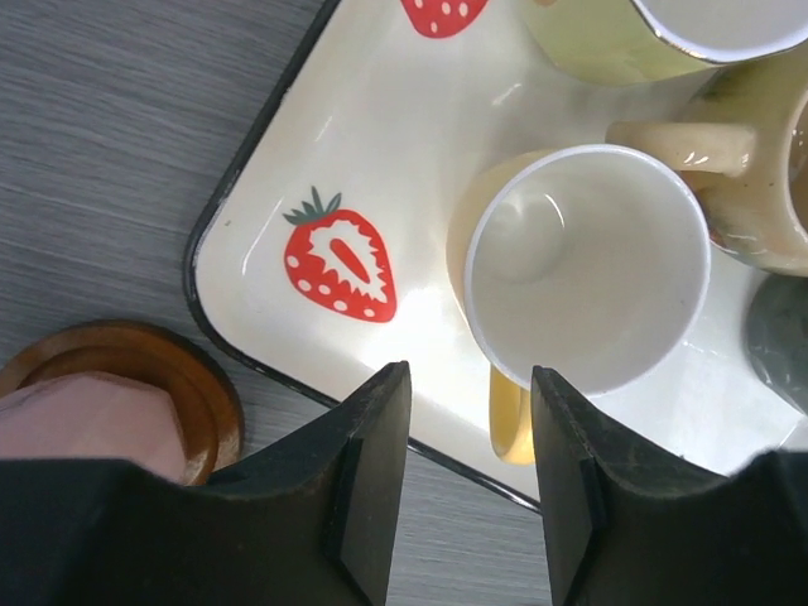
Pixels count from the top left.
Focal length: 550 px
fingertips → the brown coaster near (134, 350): 178 mm.
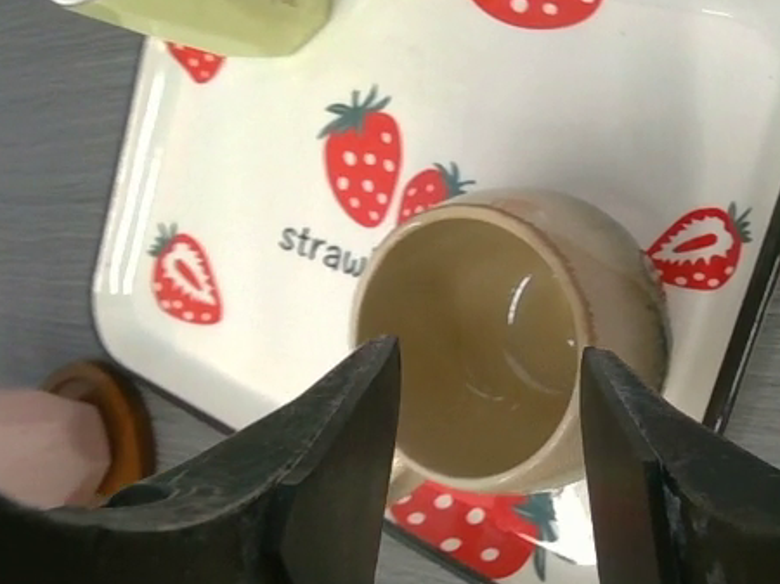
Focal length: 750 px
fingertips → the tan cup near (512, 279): 123 mm.
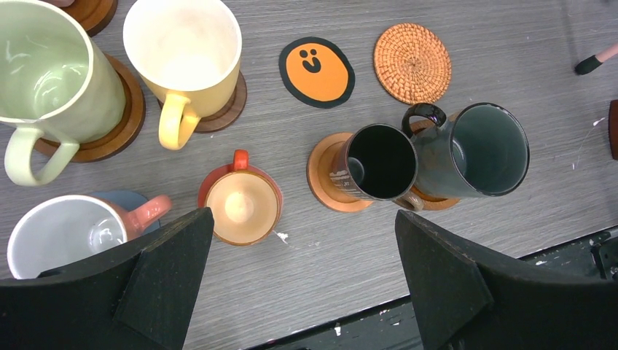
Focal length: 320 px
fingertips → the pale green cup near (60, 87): 276 mm.
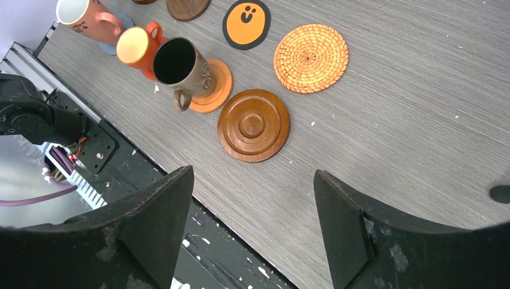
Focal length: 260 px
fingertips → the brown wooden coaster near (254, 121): 239 mm.
